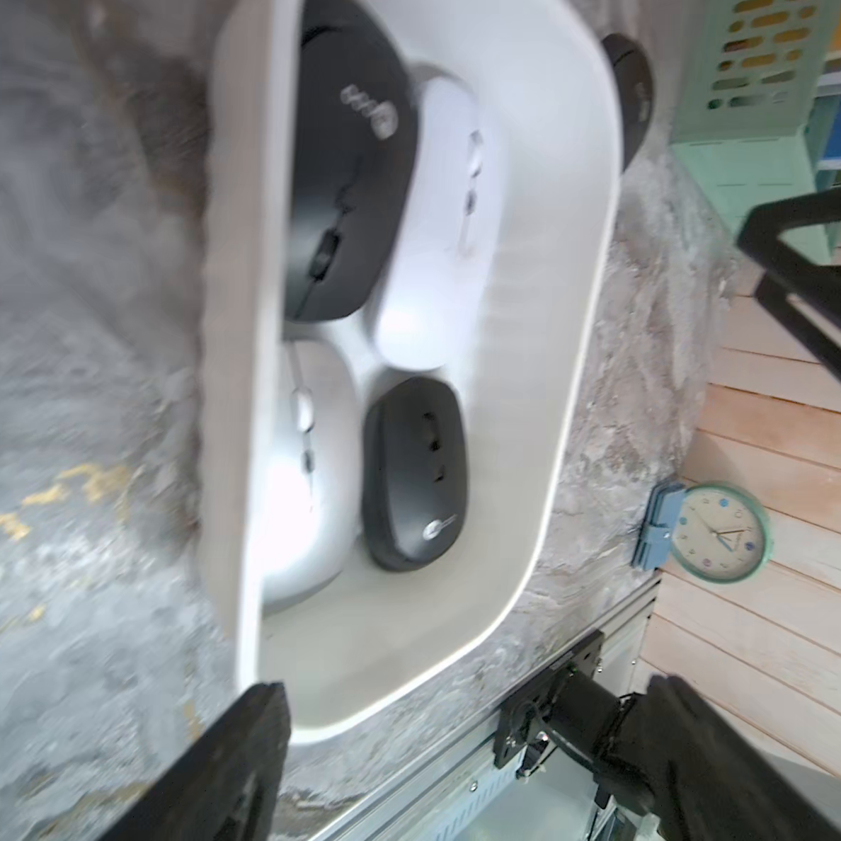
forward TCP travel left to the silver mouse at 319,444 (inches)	3.8
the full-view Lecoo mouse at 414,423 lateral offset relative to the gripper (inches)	left: 0.9
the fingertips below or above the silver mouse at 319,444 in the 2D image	below
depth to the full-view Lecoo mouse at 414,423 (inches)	8.8
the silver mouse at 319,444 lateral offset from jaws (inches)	left: 2.2
